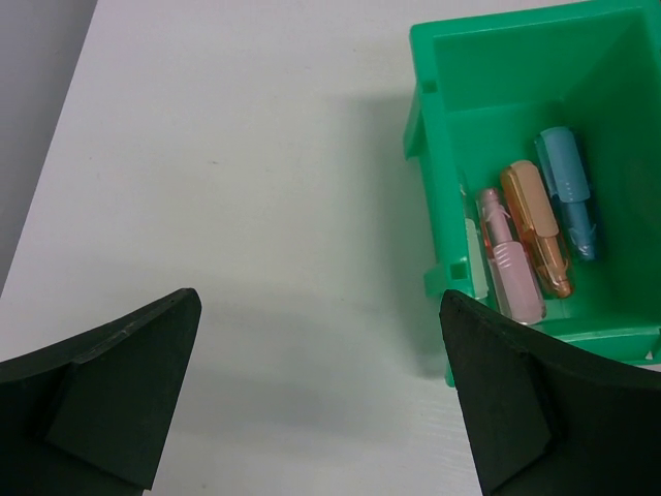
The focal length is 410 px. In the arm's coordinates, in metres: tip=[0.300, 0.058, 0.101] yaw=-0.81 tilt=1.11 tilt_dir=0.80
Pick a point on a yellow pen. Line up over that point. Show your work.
Yellow pen: at (529, 204)
Going straight down, the gripper lands at: (338, 317)
Gap right in the picture ~ 0.114 m
Gap up in the picture ~ 0.064 m
Picture right, in the arm's axes = (cos(yaw), sin(yaw)) = (cos(-0.81), sin(-0.81)) = (0.689, -0.724)
Picture up, in the arm's axes = (-sin(yaw), cos(yaw)) = (0.724, 0.689)
Move = gap right * picture right + gap up * picture up = 0.114 * (0.689, -0.724) + 0.064 * (0.724, 0.689) = (0.125, -0.038) m
New position = tip + move = (0.300, 0.058) + (0.125, -0.038) = (0.425, 0.020) m
Distance to move = sqrt(0.125**2 + (-0.038)**2) = 0.131 m
Already lined up (within 0.02 m)? 0.131 >= 0.02, so no
